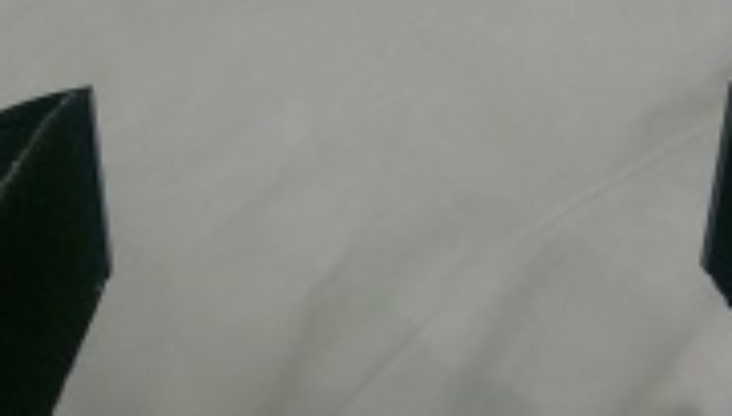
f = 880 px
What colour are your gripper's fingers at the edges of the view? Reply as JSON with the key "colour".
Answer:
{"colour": "black"}
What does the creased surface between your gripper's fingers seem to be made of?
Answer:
Fabric or cloth
How far is the spot at (272,127) from where the picture was taken? A rough figure will do. Tell me briefly.
Answer:
The spot at (272,127) is at a depth of 0.20 m.
which one closer to camera, the spot near (313,70) or the spot at (22,304)? Answer in a sentence.
Answer:
Depth-wise, of the spot near (313,70) and the spot at (22,304), the nearer is the spot at (22,304).
Not the pixel distance, the real one: how far is the spot near (313,70) from the spot at (580,163)? A rough figure will do. Answer in a sentence.
Answer:
The actual distance between the spot near (313,70) and the spot at (580,163) is close to 0.07 m.
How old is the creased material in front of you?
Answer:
I can't tell its age from this photo.
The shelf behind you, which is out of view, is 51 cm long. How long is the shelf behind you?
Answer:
The shelf behind you is 51 cm long.
